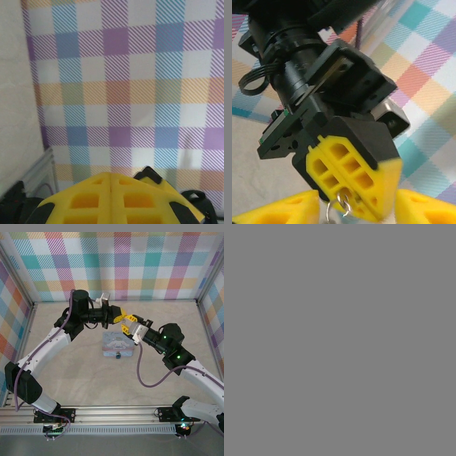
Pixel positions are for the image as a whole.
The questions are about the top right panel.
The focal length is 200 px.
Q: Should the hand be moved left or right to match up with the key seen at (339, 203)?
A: left
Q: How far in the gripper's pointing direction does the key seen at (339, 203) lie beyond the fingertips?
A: 25 mm
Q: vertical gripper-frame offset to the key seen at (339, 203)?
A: down 29 mm
